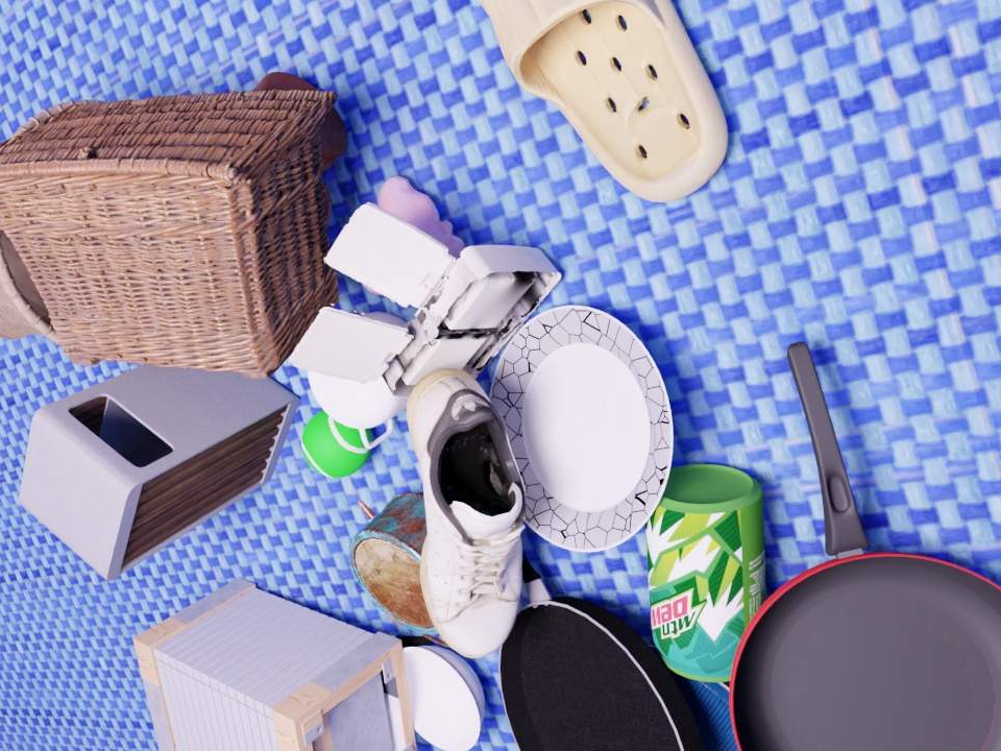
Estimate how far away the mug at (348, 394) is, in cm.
84.2
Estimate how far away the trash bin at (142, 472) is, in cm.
89.9
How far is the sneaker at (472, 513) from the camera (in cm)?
74.4
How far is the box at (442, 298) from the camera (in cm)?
73.2
